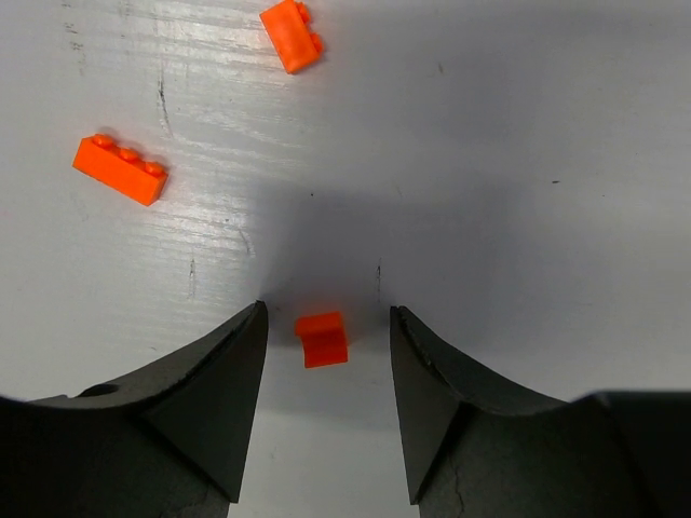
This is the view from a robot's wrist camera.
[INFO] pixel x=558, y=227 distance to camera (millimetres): 138
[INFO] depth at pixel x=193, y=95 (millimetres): 122
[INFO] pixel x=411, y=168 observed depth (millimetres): 130
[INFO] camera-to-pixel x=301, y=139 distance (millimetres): 127
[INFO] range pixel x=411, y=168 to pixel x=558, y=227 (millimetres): 53
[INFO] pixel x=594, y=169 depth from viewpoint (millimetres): 130
